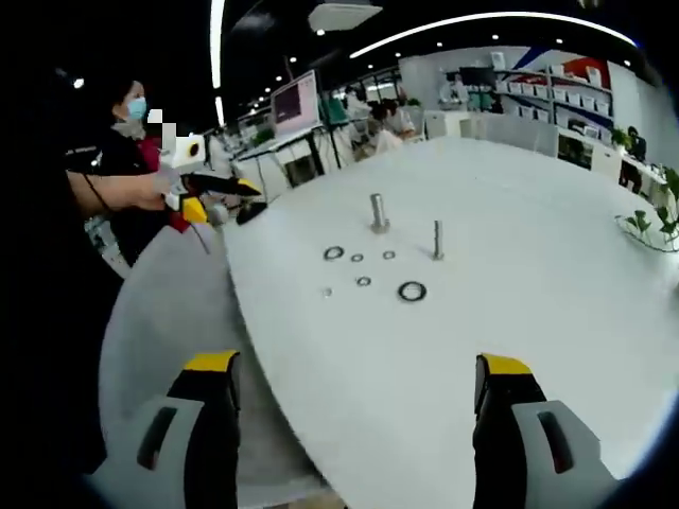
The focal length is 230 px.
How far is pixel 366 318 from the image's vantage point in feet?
0.811

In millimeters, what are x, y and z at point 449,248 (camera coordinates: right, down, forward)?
(148, -15, 304)

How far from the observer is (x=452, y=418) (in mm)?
135

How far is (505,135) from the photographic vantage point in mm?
791

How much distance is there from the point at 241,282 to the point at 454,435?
0.381m

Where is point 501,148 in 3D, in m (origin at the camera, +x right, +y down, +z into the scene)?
(0.648, -0.463, 0.699)

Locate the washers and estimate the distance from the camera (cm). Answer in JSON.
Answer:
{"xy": [413, 290], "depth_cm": 26.2}

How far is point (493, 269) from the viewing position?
0.247m

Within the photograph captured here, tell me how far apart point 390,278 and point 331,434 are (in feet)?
0.654

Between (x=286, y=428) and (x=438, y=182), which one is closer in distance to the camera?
(x=286, y=428)

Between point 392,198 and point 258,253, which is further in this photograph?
point 392,198

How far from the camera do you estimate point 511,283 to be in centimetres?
22.2

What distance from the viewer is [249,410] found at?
170mm

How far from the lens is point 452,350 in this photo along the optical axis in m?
0.186

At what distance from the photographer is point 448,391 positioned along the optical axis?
156 mm

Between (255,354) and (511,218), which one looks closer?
(255,354)

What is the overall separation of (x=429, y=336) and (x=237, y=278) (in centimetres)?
34.0

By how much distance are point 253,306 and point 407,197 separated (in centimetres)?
38.0
